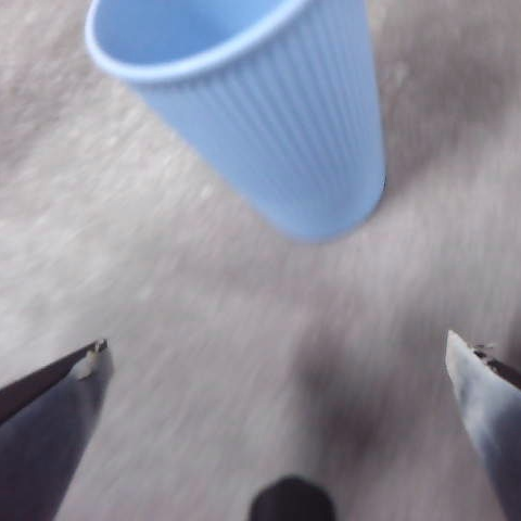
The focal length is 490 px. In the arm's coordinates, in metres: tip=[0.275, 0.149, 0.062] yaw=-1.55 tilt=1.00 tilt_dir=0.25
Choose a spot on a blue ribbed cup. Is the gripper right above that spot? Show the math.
Blue ribbed cup: pixel (265, 81)
Going straight down, the gripper lands at: (331, 409)
Gap right in the picture: about 0.011 m, ignoring height (the point only appears left of the landing spot because of the viewpoint)
Gap up in the picture: about 0.053 m
Picture right, in the arm's axes = (cos(yaw), sin(yaw)) = (cos(-1.55), sin(-1.55)) = (0.021, -1.000)
Picture up, in the arm's axes = (-sin(yaw), cos(yaw)) = (1.000, 0.021)
Move = gap right * picture right + gap up * picture up = 0.011 * (0.021, -1.000) + 0.053 * (1.000, 0.021) = (0.053, -0.010) m
Goal = tip + move = (0.275, 0.149) + (0.053, -0.010) = (0.328, 0.139) m
Distance to move = sqrt(0.053^2 + (-0.010)^2) = 0.054 m
Lined up (within 0.02 m)? 0.054 >= 0.02, so no
